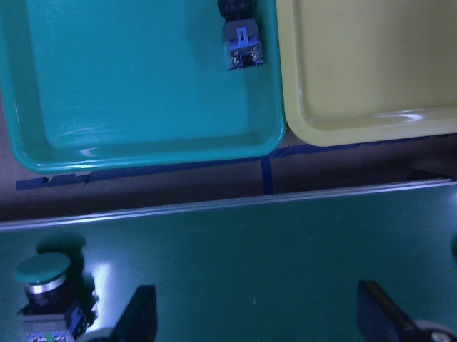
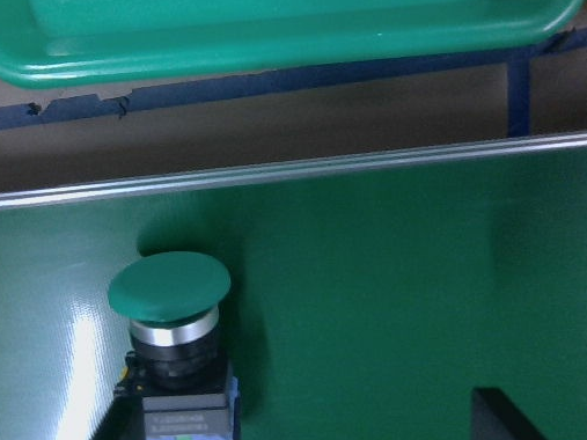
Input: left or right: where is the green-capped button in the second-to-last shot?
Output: left
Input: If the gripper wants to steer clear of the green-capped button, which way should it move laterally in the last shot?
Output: right
